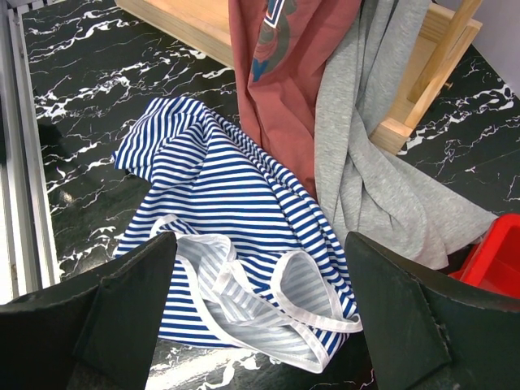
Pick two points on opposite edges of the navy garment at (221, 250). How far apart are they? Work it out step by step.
Real size ≈ 37.7 cm
Endpoints: (115, 161), (337, 349)
Apparent size = √((337 - 115)² + (349 - 161)²) = 291 px
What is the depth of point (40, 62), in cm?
55.3
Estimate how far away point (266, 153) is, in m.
0.406
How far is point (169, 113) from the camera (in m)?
0.460
